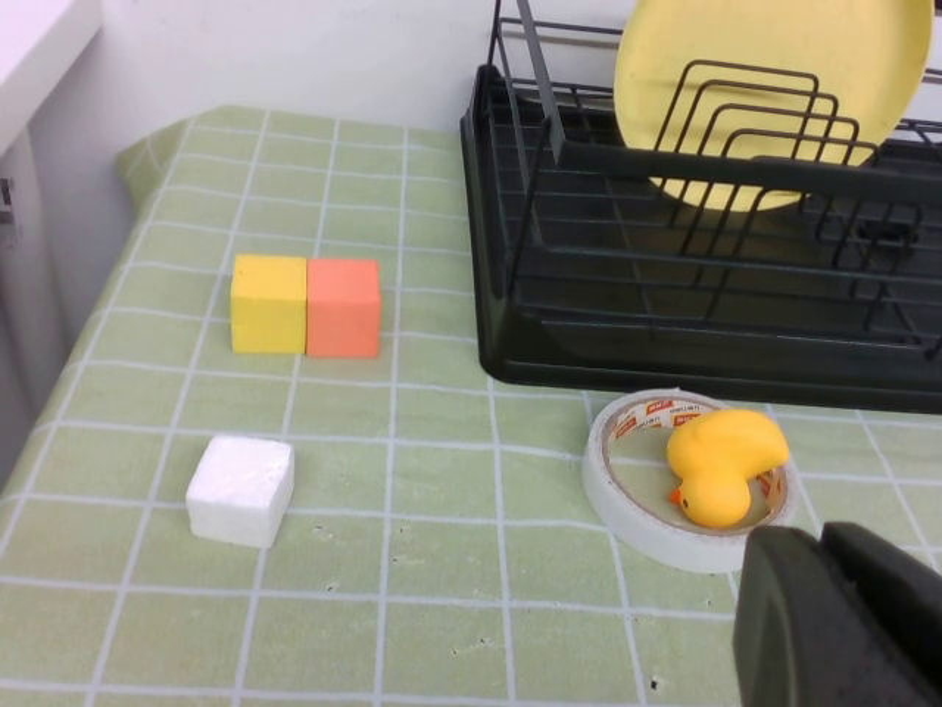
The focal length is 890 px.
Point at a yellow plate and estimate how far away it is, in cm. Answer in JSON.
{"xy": [864, 47], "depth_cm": 55.9}
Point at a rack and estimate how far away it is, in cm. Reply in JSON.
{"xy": [615, 286], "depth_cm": 50.3}
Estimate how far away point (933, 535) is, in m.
0.424
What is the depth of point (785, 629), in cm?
9.2
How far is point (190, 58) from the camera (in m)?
0.677
